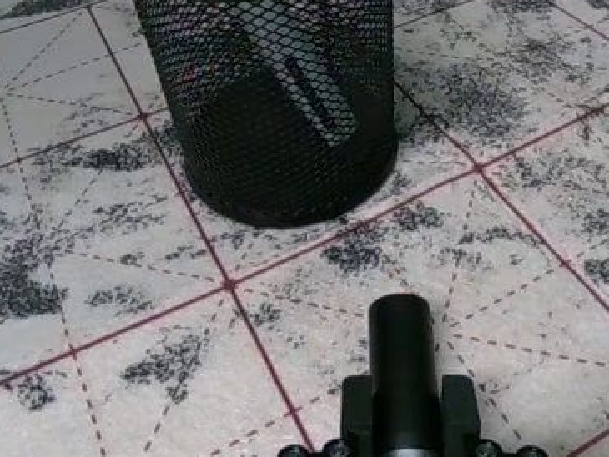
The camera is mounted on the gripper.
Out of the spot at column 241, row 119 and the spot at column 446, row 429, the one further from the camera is the spot at column 241, row 119.
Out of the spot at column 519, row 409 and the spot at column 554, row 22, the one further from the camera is the spot at column 554, row 22.
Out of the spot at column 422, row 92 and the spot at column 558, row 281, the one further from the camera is the spot at column 422, row 92.
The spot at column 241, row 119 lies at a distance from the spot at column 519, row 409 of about 0.119 m.
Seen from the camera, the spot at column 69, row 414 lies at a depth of 0.202 m.
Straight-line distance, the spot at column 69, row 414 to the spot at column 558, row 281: 0.155 m.
